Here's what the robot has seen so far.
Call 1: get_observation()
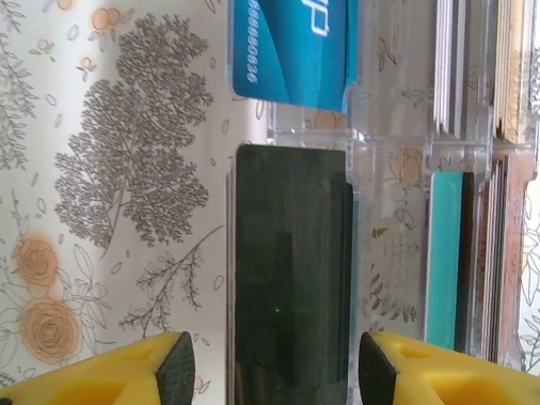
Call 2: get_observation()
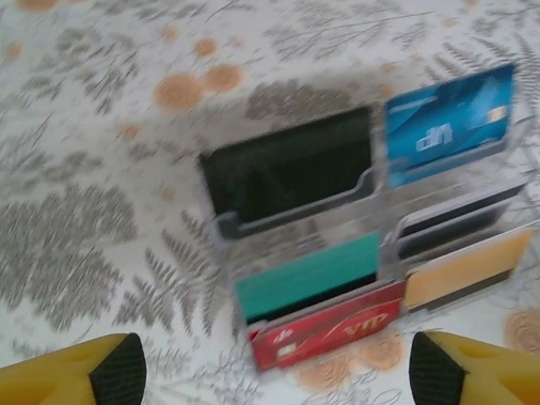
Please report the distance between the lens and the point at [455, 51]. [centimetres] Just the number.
38.5

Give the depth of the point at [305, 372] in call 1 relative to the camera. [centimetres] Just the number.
11.8

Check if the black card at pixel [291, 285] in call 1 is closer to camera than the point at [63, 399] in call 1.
nope

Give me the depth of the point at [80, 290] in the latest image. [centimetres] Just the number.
28.3

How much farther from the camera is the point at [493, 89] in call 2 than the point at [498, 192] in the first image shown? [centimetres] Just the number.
9.0

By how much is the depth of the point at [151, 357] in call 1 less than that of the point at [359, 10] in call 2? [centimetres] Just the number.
32.4

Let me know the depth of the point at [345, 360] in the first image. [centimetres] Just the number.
12.9

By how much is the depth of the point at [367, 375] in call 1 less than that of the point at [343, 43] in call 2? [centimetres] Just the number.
29.7

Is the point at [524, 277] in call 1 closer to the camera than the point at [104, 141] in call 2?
yep

